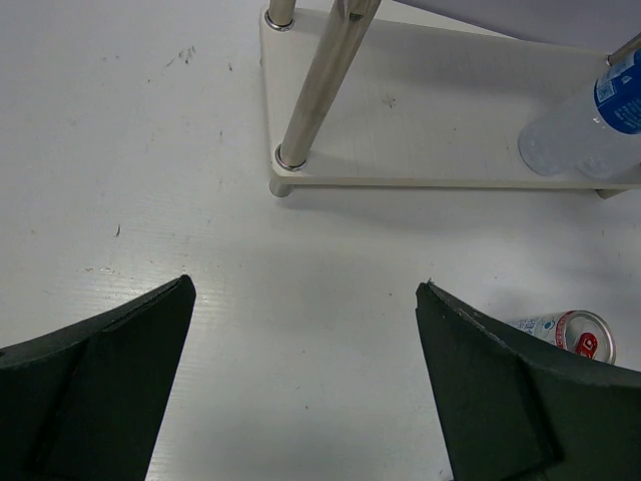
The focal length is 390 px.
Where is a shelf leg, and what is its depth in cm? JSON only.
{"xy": [351, 15], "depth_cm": 20.1}
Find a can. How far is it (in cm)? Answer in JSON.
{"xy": [582, 333], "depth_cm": 30.8}
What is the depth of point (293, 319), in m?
0.384
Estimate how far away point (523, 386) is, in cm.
7.3
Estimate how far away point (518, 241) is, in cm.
48.3
